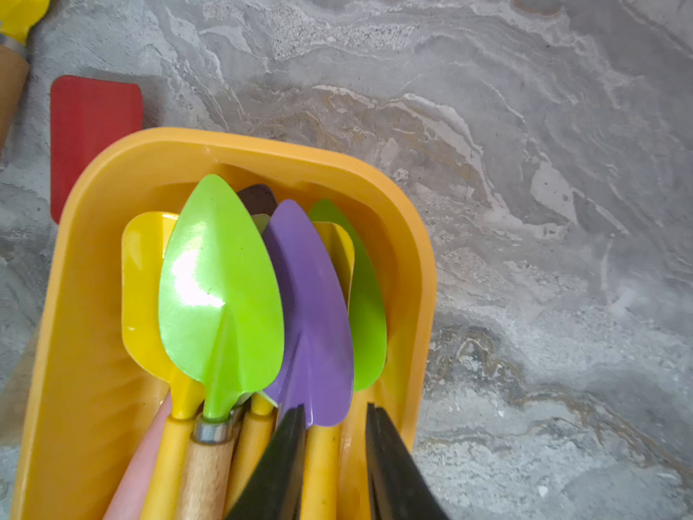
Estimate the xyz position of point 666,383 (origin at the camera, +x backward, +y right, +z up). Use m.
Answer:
(-0.173, 0.182, -0.065)

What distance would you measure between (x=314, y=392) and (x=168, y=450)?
83 millimetres

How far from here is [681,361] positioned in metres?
0.172

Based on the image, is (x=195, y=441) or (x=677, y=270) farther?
(x=677, y=270)

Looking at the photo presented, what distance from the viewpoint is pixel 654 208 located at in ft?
0.569

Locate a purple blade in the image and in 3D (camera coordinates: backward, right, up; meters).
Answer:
(314, 315), at (-0.128, -0.015, -0.023)

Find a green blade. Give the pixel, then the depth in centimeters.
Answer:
(220, 297), 13.1 centimeters

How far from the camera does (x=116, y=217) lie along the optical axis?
0.468 feet

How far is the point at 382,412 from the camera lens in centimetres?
8.9

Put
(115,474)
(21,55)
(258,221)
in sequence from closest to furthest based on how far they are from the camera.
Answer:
1. (258,221)
2. (115,474)
3. (21,55)

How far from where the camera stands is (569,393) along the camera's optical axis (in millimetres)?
176

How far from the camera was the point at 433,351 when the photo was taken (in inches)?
7.13

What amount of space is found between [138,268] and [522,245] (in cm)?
21.1

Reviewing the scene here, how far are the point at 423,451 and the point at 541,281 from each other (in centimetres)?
11.9

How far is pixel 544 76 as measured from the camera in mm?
177

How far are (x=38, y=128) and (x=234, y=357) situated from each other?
0.218m

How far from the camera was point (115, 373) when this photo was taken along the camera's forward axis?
157 millimetres

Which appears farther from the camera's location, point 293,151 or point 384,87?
point 384,87

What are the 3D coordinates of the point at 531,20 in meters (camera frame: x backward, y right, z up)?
(-0.178, 0.111, 0.134)
